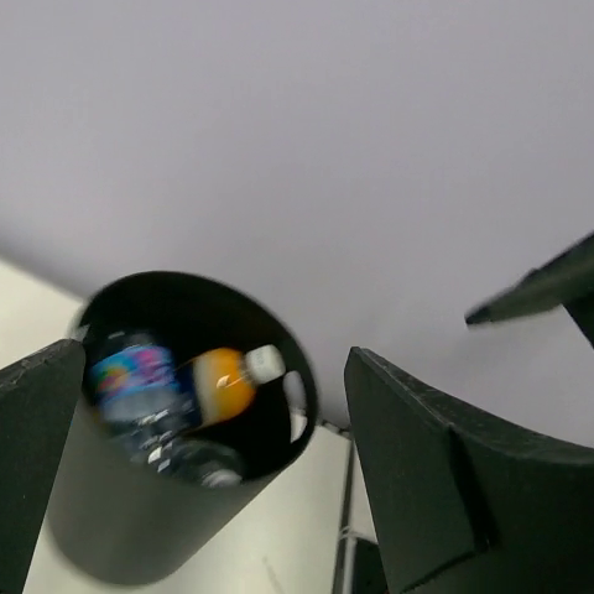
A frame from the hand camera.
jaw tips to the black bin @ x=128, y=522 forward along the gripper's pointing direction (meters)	0.017
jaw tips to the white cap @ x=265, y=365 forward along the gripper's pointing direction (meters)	0.142
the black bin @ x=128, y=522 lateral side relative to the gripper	left
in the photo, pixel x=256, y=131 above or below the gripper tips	above
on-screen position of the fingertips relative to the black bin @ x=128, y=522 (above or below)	above
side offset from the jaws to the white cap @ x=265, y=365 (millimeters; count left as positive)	-34
